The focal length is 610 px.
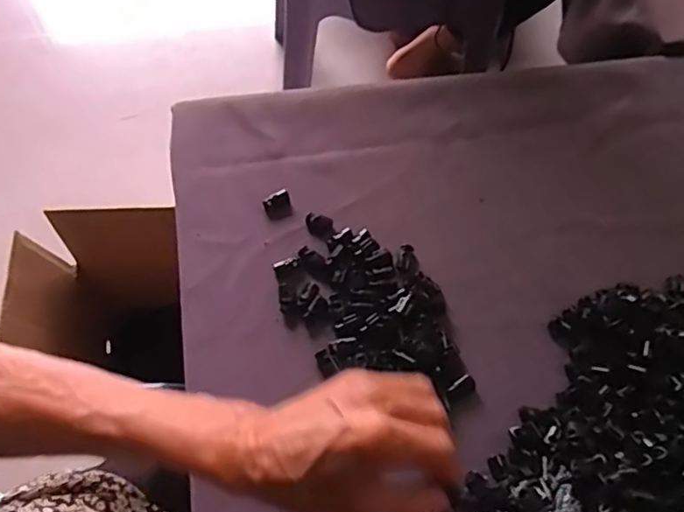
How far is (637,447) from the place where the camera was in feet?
1.250

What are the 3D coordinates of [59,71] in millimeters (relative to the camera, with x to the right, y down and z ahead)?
(-524, -342, 1136)

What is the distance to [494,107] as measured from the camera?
52.1 cm

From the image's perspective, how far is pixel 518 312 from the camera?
450 mm

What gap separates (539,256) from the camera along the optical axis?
467mm

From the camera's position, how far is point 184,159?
49.6 cm

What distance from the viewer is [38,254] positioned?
2.382ft

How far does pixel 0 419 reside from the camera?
0.301 metres

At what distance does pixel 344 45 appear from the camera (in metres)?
1.157

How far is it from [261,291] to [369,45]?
0.846 m

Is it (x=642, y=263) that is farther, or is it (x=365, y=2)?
(x=365, y=2)

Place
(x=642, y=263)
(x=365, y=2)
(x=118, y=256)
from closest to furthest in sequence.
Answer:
(x=642, y=263), (x=118, y=256), (x=365, y=2)

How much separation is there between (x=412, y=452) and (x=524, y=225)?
23.9 centimetres

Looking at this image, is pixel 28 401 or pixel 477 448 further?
pixel 477 448

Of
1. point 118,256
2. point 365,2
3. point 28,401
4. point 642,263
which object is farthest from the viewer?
point 365,2

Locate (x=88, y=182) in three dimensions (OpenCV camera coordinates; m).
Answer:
(-0.500, -0.145, 1.205)

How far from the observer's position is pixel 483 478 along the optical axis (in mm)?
399

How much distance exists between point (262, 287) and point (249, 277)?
0.013 meters

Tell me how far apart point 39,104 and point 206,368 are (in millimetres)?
958

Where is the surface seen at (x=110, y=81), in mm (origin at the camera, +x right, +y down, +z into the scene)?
(-428, -323, 1134)

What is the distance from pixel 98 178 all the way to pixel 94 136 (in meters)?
0.081

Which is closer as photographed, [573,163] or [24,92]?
[573,163]

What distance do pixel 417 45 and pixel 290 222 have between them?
70.5 cm
